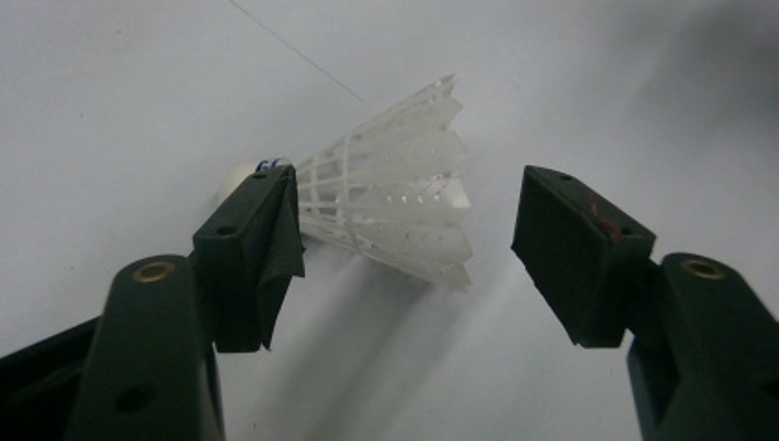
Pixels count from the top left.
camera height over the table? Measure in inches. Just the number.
5.6

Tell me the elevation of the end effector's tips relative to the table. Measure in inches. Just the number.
1.6

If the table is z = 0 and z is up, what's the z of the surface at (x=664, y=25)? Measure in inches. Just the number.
0.0

